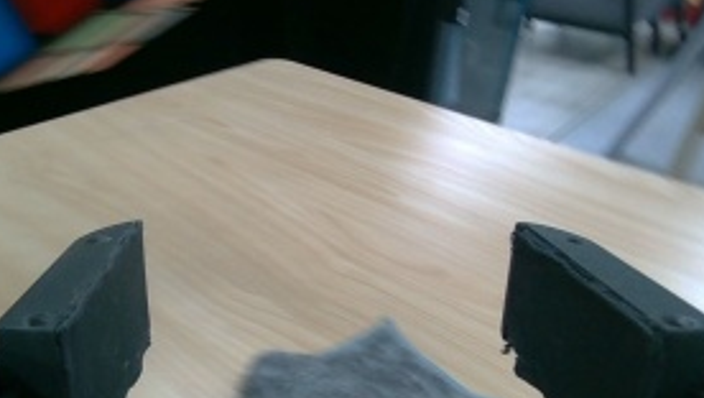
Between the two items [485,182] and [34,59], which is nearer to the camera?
[34,59]

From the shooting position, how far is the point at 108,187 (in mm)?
393

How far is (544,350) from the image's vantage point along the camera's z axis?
0.092m

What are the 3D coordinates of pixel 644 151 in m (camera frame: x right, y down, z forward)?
(0.892, -0.143, 1.844)

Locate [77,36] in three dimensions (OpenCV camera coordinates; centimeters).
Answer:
(-5.8, -3.4, 11.2)

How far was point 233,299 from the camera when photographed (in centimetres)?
30.3

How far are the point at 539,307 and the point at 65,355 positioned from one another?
7.2cm

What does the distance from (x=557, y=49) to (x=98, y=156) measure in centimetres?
322.2

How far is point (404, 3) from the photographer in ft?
4.534

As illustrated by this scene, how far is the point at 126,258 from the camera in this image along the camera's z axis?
0.084 metres

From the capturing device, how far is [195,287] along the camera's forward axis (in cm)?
30.8

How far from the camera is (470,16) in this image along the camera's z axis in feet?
5.839

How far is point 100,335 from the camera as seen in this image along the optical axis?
0.072 metres

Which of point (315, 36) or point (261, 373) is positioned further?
point (315, 36)

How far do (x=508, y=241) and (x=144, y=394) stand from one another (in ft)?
0.823

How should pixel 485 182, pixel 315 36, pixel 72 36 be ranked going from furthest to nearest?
pixel 315 36, pixel 485 182, pixel 72 36

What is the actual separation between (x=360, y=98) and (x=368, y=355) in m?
0.371

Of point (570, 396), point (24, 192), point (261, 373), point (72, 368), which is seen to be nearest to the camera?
point (72, 368)

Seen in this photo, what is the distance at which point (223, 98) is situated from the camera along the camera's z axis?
56.4 centimetres

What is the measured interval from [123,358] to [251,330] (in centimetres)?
20.8

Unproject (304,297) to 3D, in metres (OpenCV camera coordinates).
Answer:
(-0.027, 0.056, 0.311)
